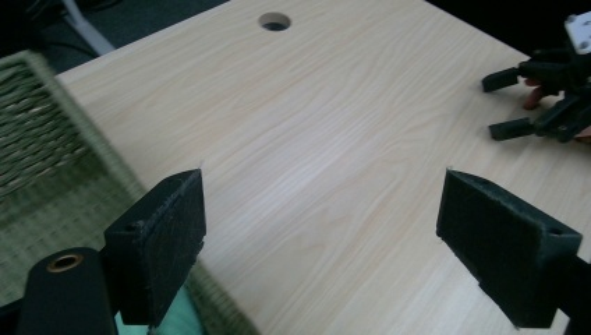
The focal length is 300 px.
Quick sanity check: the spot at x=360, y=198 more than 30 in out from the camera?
No
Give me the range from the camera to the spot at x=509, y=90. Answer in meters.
Approximately 0.421 m
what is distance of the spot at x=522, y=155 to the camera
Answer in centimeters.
Approximately 36.1 cm
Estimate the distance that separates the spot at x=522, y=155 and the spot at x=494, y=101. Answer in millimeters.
Approximately 88 mm
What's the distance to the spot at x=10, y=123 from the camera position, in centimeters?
Approximately 23.8 cm
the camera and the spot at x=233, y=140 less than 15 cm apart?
No
